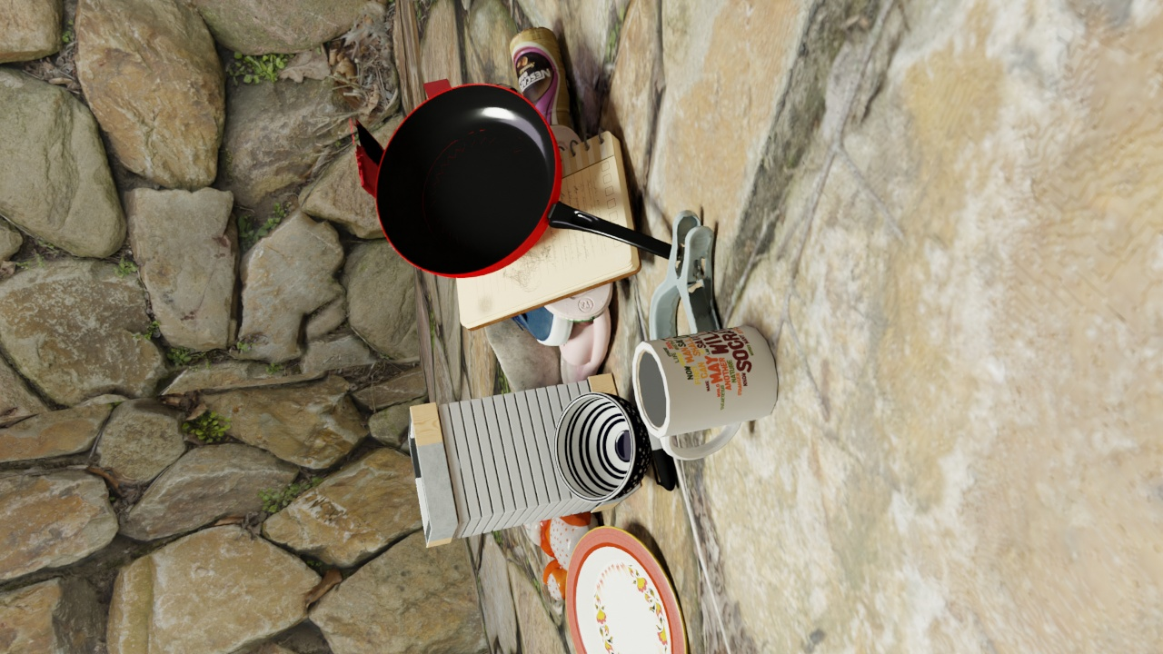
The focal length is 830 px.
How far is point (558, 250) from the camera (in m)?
0.889
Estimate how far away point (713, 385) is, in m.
0.622
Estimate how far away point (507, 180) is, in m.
0.822
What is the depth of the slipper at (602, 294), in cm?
95.9
